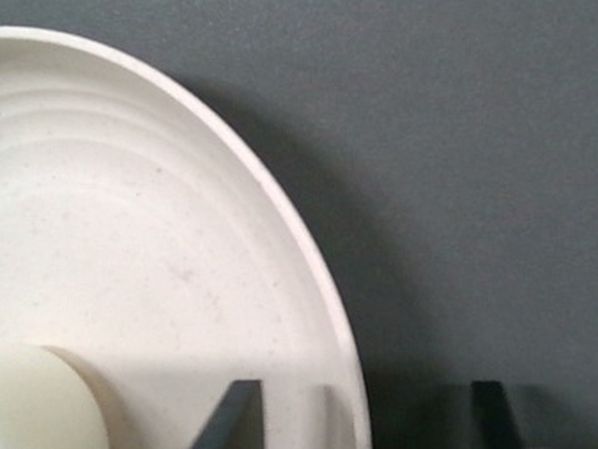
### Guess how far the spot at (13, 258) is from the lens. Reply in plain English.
About 20.0 cm.

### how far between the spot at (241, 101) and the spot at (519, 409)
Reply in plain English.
It's about 10.4 cm.

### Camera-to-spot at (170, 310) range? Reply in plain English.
I'd estimate 18.3 cm.

